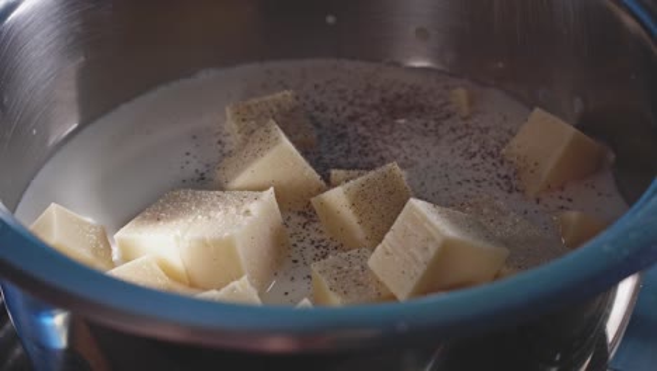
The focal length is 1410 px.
The cheese cube with pepper near (271, 169) is how far from the pale yellow cheese cube near (209, 236), in inches? A rough figure will do.
~2 inches.
If I'm looking through this camera, how far away is the cheese cube with pepper near (271, 169), in inches? A rough figure will do.
~17 inches.
